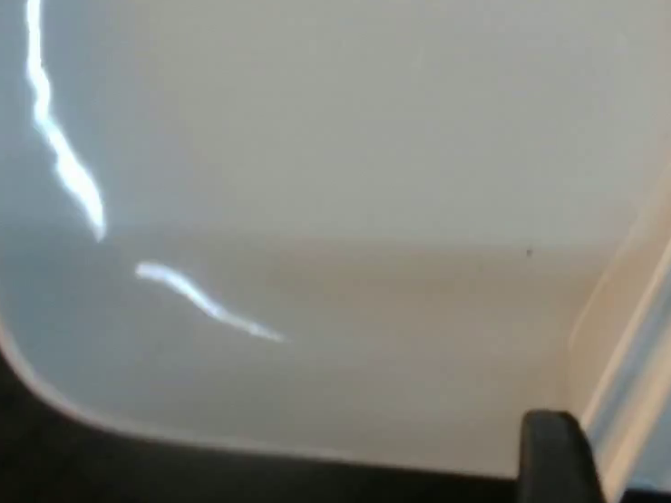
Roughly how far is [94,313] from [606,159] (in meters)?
0.130

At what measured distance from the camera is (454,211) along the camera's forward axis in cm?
19.5

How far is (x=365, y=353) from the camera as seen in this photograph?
0.668 feet

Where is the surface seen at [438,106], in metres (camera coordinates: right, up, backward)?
(0.024, 0.034, -0.190)

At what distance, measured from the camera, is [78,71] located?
19.8 centimetres

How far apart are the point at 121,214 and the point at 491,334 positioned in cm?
9.5

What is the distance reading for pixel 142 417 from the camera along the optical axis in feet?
0.707

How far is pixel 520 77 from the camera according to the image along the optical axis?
0.187 meters

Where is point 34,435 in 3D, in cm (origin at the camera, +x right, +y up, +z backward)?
(-7.7, -4.8, -22.2)

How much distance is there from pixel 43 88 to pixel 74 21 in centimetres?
1.8

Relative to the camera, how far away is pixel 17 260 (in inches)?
8.28

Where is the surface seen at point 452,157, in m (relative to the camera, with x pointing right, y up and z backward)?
(0.028, 0.022, -0.192)

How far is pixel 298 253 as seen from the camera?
20.1 centimetres

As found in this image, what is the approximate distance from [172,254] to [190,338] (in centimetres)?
2.2

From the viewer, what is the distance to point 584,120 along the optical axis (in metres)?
0.187

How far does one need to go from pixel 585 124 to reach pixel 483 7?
36 mm

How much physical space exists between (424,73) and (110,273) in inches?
3.59

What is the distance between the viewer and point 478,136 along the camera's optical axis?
0.624ft
